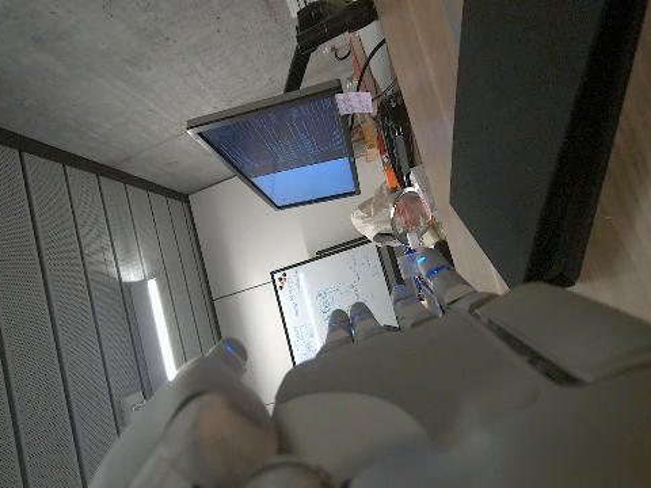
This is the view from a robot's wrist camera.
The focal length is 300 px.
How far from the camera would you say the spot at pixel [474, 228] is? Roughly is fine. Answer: 26 centimeters.
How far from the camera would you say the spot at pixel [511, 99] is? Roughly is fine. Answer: 18 centimeters.
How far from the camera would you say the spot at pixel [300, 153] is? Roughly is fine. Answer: 88 centimeters.
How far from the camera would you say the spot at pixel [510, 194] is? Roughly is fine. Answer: 20 centimeters.
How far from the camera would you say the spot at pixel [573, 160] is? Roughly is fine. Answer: 17 centimeters.
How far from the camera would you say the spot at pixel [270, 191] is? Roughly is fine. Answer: 111 centimeters.
